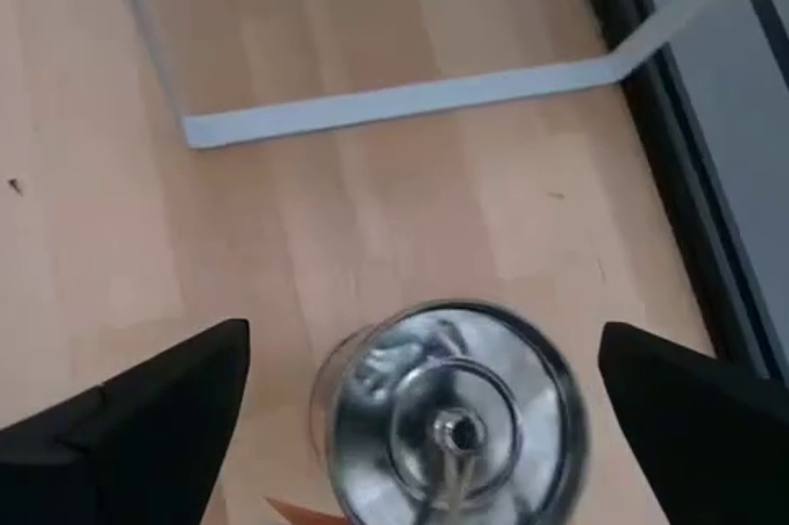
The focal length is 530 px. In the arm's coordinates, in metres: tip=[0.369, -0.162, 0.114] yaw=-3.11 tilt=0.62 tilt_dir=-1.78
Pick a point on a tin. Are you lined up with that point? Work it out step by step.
Tin: at (452, 424)
Going straight down, the gripper lands at: (397, 355)
Gap right in the image ≈ 0.015 m
Gap up in the image ≈ -0.017 m
Image right, in the arm's axes = (cos(yaw), sin(yaw)) = (cos(-3.11), sin(-3.11)) = (-1.000, -0.032)
Image up, in the arm's axes = (-sin(yaw), cos(yaw)) = (0.032, -1.000)
Move = gap right × image right + gap up × image up = 0.015 × (-1.000, -0.032) + (-0.017) × (0.032, -1.000) = (-0.016, 0.017) m
Goal = tip + move = (0.369, -0.162) + (-0.016, 0.017) = (0.353, -0.145) m
Length of the move = √((-0.016)² + 0.017²) = 0.023 m
Lined up (within 0.02 m)? 0.023 ≥ 0.02, so no
